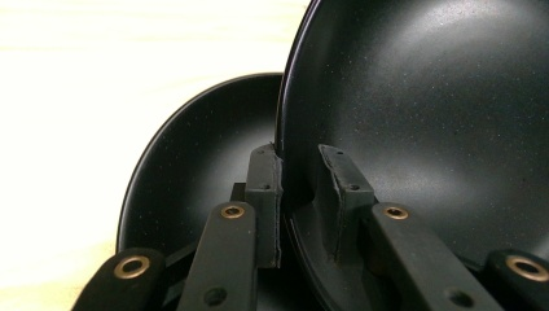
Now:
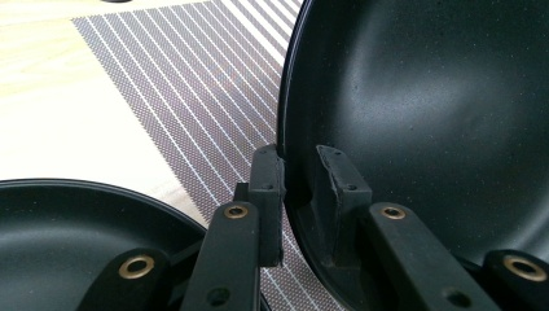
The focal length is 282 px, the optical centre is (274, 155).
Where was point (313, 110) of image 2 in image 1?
moved
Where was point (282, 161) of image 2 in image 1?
on the gripper
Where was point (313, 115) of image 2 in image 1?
moved
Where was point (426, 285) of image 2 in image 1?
on the gripper
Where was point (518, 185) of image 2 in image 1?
out of view
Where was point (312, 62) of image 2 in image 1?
moved
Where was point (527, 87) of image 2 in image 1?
out of view
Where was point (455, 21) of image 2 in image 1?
out of view
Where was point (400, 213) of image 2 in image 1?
on the gripper
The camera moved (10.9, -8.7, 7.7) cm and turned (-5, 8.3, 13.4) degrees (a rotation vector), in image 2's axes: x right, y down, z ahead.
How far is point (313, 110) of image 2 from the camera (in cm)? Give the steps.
Same point in image 1: it moved, so can't triangulate
Depth: about 12.1 cm
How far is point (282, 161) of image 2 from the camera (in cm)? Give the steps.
Same point in image 1: it moves with the camera, so can't triangulate
Depth: about 10.2 cm
